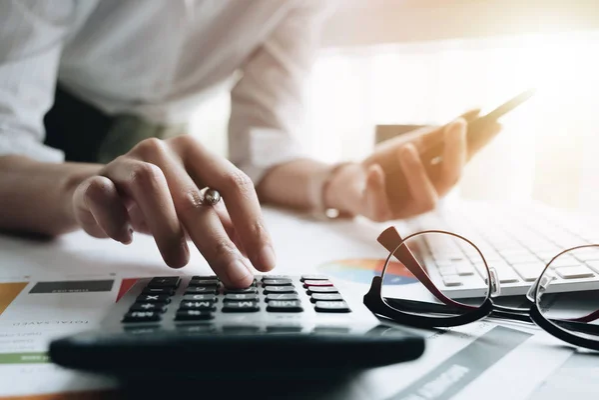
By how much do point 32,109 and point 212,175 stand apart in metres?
0.29

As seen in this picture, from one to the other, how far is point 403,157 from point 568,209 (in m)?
0.24

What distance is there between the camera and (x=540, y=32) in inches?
26.5

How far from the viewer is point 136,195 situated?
0.30 metres

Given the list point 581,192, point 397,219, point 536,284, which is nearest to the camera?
point 536,284

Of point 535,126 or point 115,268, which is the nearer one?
point 115,268

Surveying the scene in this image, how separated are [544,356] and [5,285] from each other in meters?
0.31

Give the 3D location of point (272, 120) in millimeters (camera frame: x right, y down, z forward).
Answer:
(-43, -123, 747)

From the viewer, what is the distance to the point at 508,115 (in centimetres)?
44

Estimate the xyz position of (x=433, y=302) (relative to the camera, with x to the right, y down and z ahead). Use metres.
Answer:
(0.07, 0.06, 0.26)

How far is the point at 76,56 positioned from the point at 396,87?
1.74 feet

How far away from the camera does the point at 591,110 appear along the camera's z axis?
2.23 feet

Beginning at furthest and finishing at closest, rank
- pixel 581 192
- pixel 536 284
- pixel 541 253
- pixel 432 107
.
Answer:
1. pixel 432 107
2. pixel 581 192
3. pixel 541 253
4. pixel 536 284

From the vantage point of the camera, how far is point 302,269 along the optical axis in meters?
0.35

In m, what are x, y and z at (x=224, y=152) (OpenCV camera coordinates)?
(-0.19, -0.12, 1.19)

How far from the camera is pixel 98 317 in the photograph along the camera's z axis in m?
0.25

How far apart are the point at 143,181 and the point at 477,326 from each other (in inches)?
8.2

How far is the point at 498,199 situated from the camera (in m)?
0.68

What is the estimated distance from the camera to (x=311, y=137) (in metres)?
0.92

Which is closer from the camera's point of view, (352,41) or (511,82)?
(511,82)

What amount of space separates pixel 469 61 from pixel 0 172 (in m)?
0.67

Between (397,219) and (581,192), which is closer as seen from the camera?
(397,219)

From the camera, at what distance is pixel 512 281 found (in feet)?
0.91
